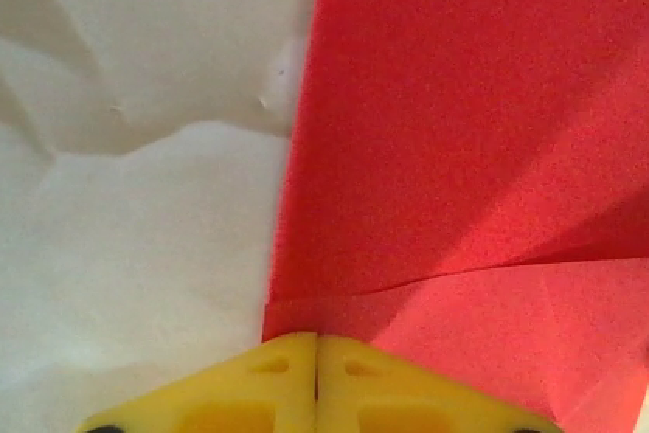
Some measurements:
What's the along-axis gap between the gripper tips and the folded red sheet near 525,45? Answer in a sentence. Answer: Along the tool axis, the folded red sheet near 525,45 sits beyond the tool tip by 2.3 cm.
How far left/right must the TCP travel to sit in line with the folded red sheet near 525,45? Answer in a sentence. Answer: With respect to the gripper tips, the lateral displacement of the folded red sheet near 525,45 is 3.2 cm right.
